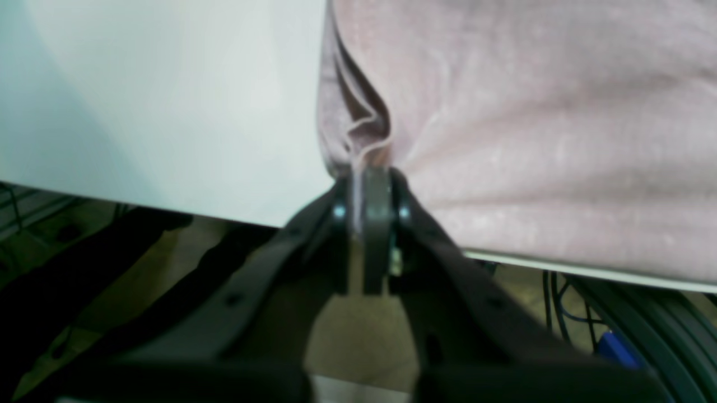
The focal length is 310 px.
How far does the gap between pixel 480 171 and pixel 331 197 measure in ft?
0.21

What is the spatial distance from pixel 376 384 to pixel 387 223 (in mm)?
1466

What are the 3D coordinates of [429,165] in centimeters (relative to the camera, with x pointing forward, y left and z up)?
(12.8, -2.7, 1.6)

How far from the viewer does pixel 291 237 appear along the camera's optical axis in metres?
0.08

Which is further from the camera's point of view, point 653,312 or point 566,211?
point 653,312

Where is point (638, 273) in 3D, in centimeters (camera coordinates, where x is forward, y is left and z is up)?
(13.4, -12.2, -3.1)

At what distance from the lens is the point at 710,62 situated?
10.3 cm

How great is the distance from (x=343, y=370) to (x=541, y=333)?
144.8 cm

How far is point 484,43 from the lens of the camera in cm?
11.0

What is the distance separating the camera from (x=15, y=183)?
0.16 meters

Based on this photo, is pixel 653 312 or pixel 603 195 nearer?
pixel 603 195

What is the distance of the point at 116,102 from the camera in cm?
13.5

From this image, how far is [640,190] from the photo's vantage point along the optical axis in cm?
12.1

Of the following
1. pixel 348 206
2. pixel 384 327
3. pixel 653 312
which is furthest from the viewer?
pixel 384 327

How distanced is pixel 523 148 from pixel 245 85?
0.12 m

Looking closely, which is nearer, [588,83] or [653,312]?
[588,83]

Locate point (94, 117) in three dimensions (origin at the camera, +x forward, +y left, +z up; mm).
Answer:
(139, 124, 40)

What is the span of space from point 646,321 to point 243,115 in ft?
1.35

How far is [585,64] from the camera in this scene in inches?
4.27

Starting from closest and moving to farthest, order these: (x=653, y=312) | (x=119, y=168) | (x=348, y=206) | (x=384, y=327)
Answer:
(x=348, y=206)
(x=119, y=168)
(x=653, y=312)
(x=384, y=327)

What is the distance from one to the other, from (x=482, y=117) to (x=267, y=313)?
0.10 m

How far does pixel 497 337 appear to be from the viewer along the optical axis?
54 millimetres

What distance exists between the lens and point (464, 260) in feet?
0.25
